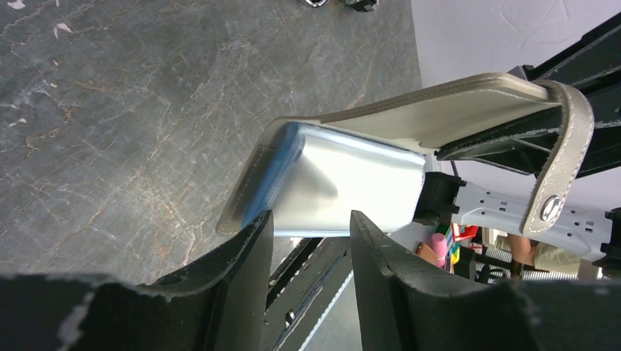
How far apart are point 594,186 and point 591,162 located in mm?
612

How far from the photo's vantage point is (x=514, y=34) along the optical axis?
0.60 meters

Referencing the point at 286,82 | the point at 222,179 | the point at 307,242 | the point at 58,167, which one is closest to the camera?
the point at 58,167

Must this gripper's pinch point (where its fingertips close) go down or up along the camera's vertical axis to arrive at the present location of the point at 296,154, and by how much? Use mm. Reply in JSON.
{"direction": "up", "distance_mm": 28}

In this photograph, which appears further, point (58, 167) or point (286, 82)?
point (286, 82)

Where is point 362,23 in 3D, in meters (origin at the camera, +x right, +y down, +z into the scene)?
(0.074, -0.248, 0.507)

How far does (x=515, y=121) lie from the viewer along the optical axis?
0.474ft

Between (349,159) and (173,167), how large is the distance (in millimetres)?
212

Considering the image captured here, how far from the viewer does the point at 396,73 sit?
0.62 m

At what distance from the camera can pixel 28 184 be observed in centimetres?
22.2

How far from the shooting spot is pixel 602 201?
639 mm

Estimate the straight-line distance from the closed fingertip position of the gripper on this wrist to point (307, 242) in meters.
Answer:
0.33

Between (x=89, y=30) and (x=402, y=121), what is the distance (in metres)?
0.25

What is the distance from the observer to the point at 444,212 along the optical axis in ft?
1.65

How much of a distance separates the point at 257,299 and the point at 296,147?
0.208 feet

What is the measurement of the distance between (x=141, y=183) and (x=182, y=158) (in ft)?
0.14

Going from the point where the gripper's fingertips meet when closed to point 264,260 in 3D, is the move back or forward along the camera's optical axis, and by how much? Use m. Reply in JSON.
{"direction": "back", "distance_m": 0.035}

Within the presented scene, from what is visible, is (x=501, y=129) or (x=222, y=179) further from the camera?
(x=222, y=179)

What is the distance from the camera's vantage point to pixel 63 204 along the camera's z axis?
0.784 ft

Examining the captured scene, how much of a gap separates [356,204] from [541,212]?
0.269ft

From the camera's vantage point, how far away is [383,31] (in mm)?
561

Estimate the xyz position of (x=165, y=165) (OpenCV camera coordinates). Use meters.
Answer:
(-0.140, -0.011, 0.295)

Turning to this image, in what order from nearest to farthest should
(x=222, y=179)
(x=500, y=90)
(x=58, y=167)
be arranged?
(x=500, y=90) < (x=58, y=167) < (x=222, y=179)

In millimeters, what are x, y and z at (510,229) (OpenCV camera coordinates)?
(291, 78, 470)

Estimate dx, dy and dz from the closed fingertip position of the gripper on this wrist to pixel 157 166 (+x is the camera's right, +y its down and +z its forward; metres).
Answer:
(-0.143, -0.028, 0.141)

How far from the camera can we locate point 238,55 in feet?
1.11

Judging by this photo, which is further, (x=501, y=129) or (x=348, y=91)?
(x=348, y=91)
